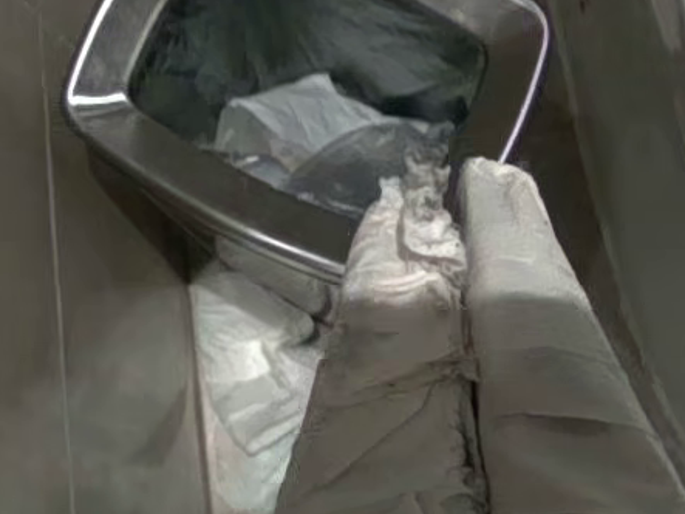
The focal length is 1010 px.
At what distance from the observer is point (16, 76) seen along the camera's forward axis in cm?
52.0

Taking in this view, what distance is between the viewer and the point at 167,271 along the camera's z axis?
761mm

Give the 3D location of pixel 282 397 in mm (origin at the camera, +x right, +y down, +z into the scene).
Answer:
(-45, 107, 757)

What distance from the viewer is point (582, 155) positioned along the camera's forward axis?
0.82 meters

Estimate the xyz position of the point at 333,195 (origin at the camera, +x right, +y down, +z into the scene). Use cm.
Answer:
(-0.4, -3.2, 53.5)

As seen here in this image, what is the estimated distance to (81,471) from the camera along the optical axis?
534mm

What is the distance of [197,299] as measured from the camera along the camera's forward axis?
31.41 inches

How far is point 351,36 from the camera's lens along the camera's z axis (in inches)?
24.60

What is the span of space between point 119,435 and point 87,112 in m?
0.20

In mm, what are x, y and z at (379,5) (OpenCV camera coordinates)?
(21, -140, 562)

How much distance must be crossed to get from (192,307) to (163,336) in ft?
0.26

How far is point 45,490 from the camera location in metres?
0.48

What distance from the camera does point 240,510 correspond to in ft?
2.56

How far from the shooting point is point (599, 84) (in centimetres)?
74.9
